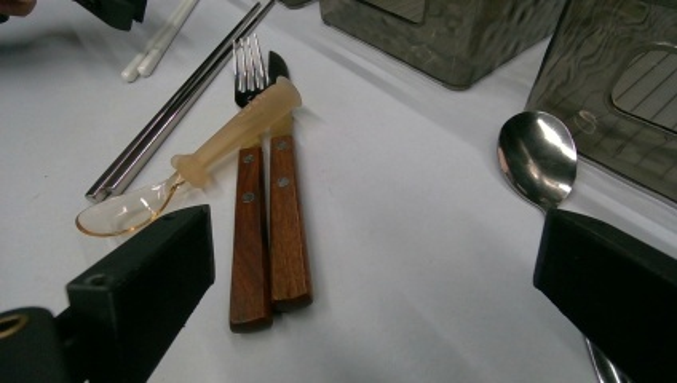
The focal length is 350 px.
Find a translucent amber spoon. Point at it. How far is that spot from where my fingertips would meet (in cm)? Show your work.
Where the fingertips would meet: at (365, 211), depth ~ 11.2 cm
Translucent amber spoon: at (115, 217), depth ~ 16.5 cm
Ahead = object depth - fingertip depth = 16.5 - 11.2 = 5.3 cm
Right of the fingertips ~ -11.5 cm
Down from the fingertips ~ 0.6 cm
Straight-line distance = sqrt(ahead**2 + right**2 + down**2) = sqrt(5.3**2 + (-11.5)**2 + 0.6**2) = 12.7 cm
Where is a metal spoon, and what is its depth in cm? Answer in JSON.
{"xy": [537, 147], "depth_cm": 16.6}
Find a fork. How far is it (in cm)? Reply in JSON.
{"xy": [249, 316], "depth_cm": 12.9}
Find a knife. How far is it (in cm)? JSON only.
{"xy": [289, 267], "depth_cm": 14.0}
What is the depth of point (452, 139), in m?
0.193
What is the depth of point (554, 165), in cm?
16.2
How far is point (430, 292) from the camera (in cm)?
13.9
